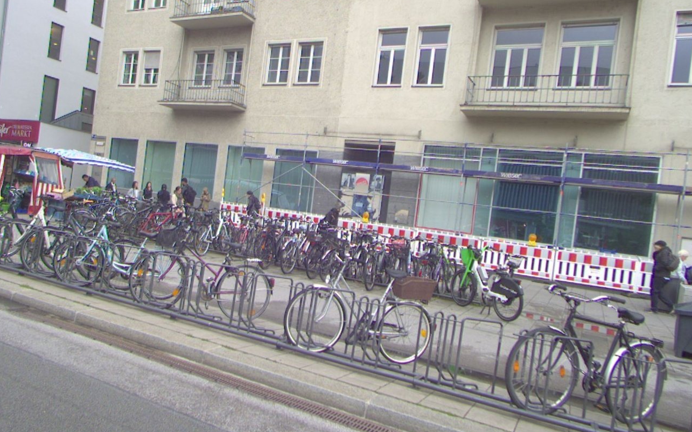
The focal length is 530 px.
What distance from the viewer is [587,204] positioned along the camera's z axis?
59.3ft

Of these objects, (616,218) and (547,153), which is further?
(547,153)

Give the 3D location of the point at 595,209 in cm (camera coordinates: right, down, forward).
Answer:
(783, -23, 1794)

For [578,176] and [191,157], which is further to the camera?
[191,157]

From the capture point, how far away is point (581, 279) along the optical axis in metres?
17.0

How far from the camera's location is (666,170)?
17449mm

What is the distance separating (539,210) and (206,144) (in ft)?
48.9

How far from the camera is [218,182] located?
952 inches

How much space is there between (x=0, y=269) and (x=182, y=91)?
1996 cm

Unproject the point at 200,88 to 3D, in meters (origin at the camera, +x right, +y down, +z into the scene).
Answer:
(-7.16, -6.02, 25.31)

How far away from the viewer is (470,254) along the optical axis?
33.0 ft

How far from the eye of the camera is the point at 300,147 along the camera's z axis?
2254 centimetres

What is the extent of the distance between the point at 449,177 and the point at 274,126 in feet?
25.5

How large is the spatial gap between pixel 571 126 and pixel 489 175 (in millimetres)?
3037

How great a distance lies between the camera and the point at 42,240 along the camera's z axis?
274 inches

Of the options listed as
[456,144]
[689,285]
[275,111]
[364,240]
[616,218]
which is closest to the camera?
[364,240]

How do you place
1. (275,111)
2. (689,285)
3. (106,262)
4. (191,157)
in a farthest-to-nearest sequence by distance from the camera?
(191,157) → (275,111) → (689,285) → (106,262)

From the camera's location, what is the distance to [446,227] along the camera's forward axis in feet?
68.2

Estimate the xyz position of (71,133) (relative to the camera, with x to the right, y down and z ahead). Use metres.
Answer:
(-17.18, -4.97, 31.46)

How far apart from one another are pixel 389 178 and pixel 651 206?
8.42 metres

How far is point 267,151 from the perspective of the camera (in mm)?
23165

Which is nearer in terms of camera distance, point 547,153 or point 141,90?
point 547,153

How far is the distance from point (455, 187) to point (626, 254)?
232 inches
